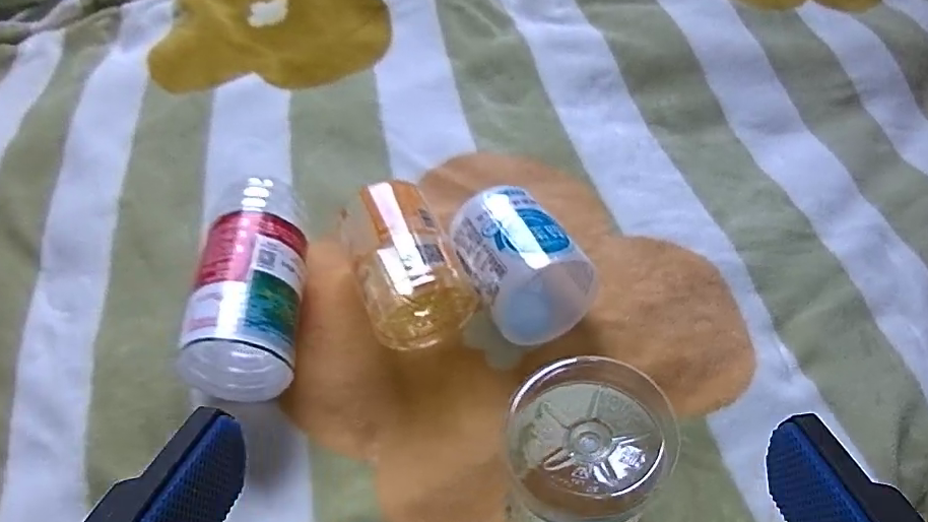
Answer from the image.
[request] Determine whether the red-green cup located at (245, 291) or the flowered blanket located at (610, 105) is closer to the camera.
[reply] red-green cup
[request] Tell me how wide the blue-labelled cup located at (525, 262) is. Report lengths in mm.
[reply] 57
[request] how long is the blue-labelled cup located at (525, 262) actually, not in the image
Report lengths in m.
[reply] 0.092
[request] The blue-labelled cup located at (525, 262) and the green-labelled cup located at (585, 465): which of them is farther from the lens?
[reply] blue-labelled cup
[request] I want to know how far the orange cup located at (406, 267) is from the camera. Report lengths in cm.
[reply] 32.3
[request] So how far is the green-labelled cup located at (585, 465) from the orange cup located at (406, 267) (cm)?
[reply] 15.7
